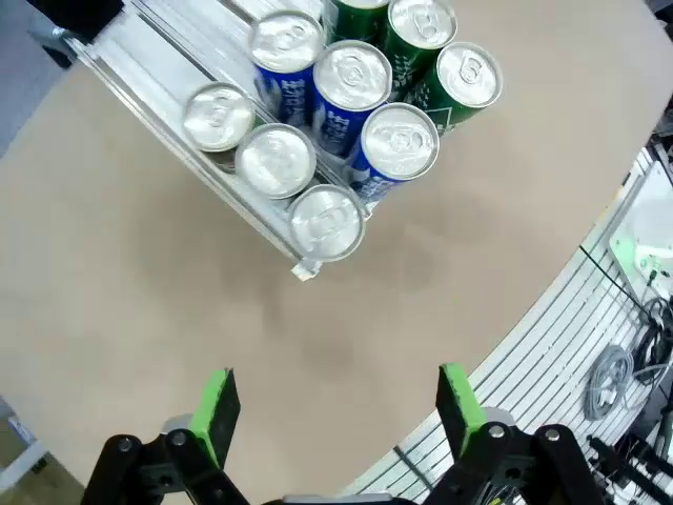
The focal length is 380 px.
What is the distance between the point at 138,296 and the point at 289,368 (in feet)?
0.590

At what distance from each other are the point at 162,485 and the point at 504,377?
1.907 ft

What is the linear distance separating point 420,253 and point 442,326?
8.5 cm

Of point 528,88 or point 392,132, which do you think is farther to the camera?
point 528,88

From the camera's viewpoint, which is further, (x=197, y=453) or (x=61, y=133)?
(x=61, y=133)

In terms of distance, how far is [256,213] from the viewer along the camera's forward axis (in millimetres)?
365

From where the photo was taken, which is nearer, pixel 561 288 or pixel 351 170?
pixel 351 170

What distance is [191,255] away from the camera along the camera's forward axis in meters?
0.366

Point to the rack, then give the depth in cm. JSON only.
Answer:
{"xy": [169, 100], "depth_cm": 34.7}

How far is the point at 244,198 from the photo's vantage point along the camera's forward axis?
14.13 inches

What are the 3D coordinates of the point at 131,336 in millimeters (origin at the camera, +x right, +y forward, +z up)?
(-225, 364, -89)

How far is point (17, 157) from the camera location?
1.091 feet

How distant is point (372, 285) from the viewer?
38.7 centimetres

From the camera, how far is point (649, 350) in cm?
56.5

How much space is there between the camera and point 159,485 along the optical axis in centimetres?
8.8

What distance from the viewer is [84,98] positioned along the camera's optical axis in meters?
0.339

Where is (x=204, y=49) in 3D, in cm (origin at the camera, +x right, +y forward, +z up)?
(-14.3, 34.6, 21.8)

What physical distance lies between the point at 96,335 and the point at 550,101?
0.608 metres
